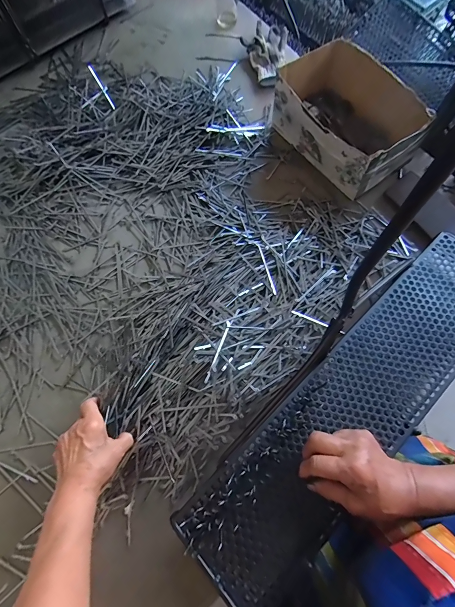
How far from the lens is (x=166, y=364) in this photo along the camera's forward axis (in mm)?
506

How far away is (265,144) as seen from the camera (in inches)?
27.49

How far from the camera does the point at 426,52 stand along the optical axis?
0.719 m

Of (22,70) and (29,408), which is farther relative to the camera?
(22,70)

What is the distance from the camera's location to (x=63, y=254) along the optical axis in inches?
23.47

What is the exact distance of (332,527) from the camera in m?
0.440

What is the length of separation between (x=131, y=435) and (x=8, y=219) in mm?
500

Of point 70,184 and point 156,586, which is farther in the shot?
point 70,184

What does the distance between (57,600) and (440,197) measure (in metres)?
0.800

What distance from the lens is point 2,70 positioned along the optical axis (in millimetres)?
741

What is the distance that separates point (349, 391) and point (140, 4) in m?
1.149

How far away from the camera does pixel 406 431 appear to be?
1.303 ft

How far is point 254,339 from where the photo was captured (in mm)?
496

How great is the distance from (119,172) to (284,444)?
62.0cm

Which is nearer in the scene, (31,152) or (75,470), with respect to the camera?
(75,470)

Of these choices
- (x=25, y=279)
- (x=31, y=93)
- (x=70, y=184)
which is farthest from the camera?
(x=31, y=93)

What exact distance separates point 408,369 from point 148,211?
1.816 ft

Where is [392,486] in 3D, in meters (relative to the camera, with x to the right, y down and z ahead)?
(0.178, 0.198, 0.327)

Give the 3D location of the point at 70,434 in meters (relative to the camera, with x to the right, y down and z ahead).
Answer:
(-0.212, 0.176, 0.408)

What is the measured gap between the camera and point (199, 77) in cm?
74.1

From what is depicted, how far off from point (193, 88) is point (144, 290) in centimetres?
51.7

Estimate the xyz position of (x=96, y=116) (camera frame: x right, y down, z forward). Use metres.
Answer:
(-0.300, -0.426, 0.690)

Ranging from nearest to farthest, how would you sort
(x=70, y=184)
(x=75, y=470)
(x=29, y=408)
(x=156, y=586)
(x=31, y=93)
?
(x=75, y=470)
(x=156, y=586)
(x=29, y=408)
(x=70, y=184)
(x=31, y=93)
